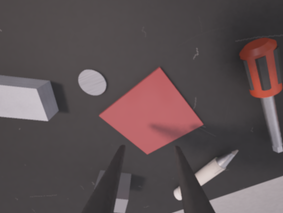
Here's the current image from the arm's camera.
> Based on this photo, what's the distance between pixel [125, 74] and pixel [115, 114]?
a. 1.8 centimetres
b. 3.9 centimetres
b. 3.9 centimetres
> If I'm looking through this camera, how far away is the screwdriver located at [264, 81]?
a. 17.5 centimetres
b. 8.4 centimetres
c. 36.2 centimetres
b. 8.4 centimetres
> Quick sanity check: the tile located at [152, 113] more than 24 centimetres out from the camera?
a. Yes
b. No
b. No
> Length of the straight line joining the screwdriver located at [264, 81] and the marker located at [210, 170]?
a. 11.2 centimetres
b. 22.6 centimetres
a. 11.2 centimetres
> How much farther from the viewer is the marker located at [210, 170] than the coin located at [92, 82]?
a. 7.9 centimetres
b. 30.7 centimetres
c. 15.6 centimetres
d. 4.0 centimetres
d. 4.0 centimetres
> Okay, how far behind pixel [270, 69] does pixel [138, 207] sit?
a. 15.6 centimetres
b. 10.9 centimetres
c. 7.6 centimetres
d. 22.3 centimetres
a. 15.6 centimetres
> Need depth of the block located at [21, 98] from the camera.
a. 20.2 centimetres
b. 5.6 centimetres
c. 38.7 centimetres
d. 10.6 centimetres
d. 10.6 centimetres
